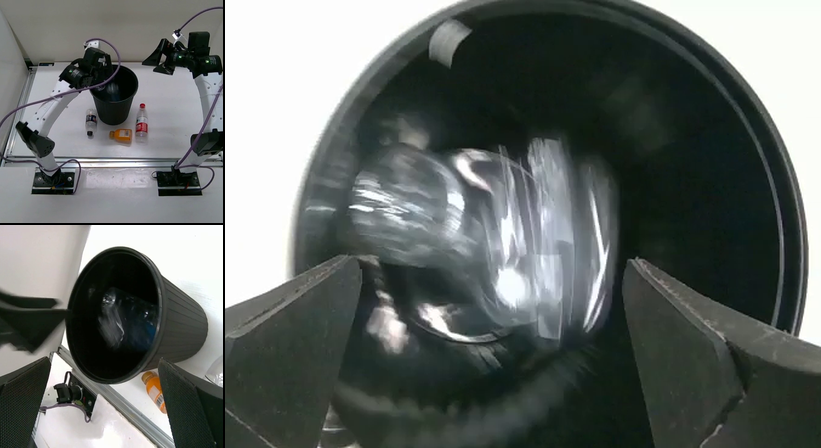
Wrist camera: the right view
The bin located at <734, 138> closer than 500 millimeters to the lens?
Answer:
Yes.
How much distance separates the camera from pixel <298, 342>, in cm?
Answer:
10.7 centimeters.
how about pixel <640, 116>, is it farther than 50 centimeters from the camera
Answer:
No.
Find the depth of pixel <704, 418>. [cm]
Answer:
8.8 centimeters.
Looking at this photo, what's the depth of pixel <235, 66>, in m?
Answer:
0.412 meters.
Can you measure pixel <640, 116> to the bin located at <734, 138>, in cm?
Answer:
5.5 centimeters.
